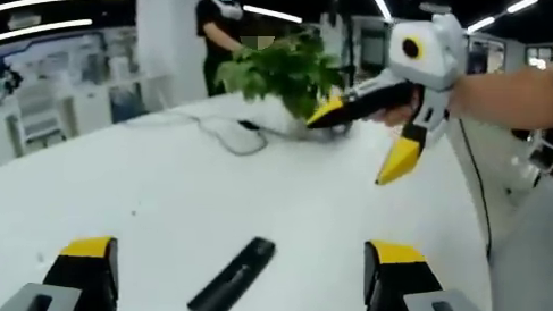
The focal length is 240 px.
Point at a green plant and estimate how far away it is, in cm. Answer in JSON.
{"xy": [293, 69], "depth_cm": 63.2}
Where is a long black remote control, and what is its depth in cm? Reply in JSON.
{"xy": [215, 300], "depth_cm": 21.9}
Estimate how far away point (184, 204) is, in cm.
42.0
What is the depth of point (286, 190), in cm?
46.0
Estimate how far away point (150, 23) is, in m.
2.982
